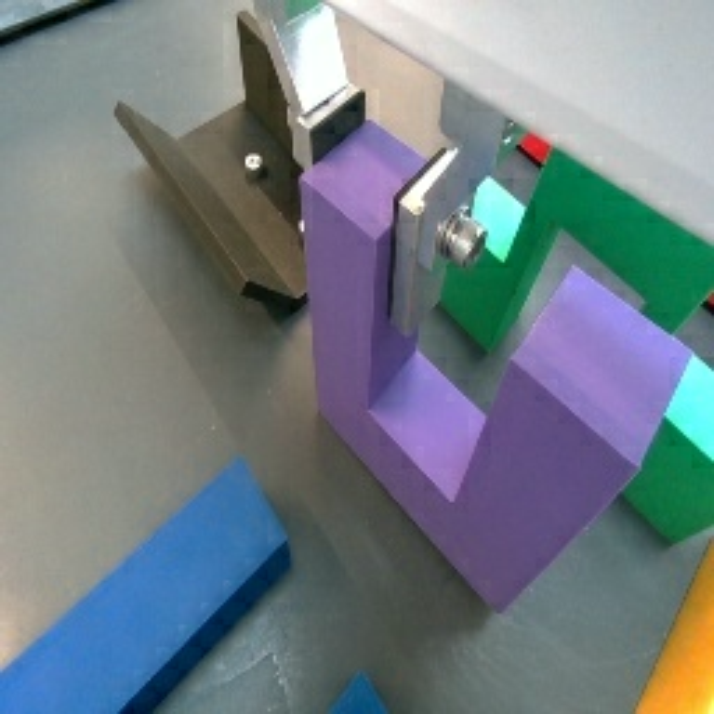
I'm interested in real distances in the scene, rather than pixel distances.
How far is point (573, 684) from point (458, 160)? Use a full sentence.
=> From point (573, 684) to point (458, 160) it is 0.154 m.
Point (458, 160) or point (573, 684), farther from camera? Use a full sentence.
=> Given point (458, 160) and point (573, 684), the farther one from the lens is point (573, 684).
depth from camera for point (411, 319)
Use a full sentence.
=> Seen from the camera, point (411, 319) lies at a depth of 0.140 m.
Please tell me the depth of point (681, 244) as seen from the camera. Use a full sentence.
=> Point (681, 244) is at a depth of 0.133 m.
Where along the depth axis is point (430, 294), counting from the camera? Use a full sentence.
=> The camera sees point (430, 294) at a depth of 0.141 m.
